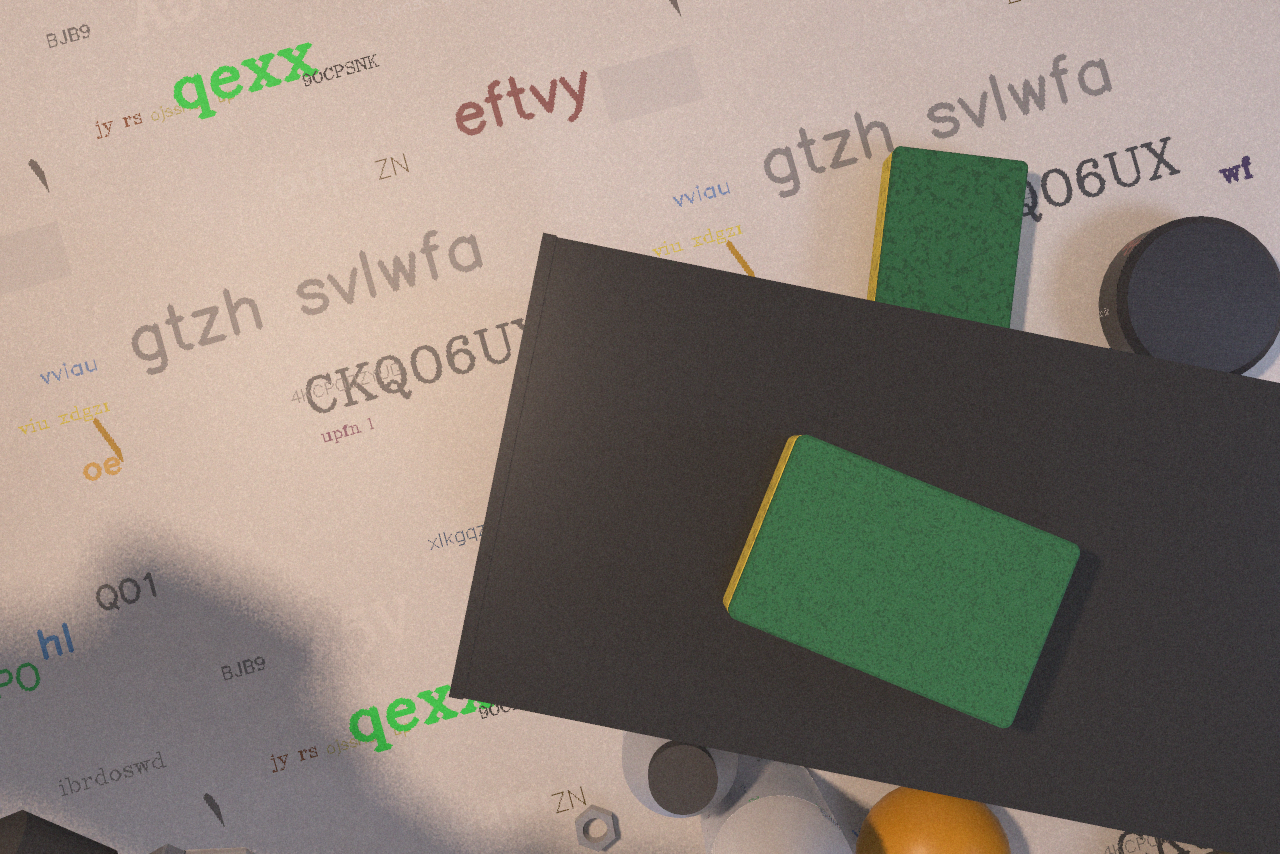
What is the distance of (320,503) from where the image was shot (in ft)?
2.359

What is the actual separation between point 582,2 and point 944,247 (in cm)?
22.9

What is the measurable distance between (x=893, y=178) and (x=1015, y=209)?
0.207ft

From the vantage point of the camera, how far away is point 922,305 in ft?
2.259

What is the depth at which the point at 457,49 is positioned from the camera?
72.3 cm

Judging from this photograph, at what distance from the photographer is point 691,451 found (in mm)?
495

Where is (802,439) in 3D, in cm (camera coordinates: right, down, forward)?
(5.5, 0.4, 46.3)

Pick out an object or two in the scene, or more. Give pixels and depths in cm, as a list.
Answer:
- can (1193, 295): 68.8 cm

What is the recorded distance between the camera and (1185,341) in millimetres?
688

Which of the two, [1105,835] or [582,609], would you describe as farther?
[1105,835]

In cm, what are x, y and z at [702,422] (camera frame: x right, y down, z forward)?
(2.3, -0.2, 49.5)

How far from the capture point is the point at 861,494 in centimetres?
46.3

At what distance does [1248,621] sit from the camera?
49.5cm

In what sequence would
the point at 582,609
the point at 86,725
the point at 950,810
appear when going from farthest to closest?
the point at 86,725, the point at 950,810, the point at 582,609

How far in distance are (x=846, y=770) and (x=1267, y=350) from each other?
0.351 metres

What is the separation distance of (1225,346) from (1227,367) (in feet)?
0.035

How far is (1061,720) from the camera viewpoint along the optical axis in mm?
494

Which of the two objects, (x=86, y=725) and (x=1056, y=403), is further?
(x=86, y=725)
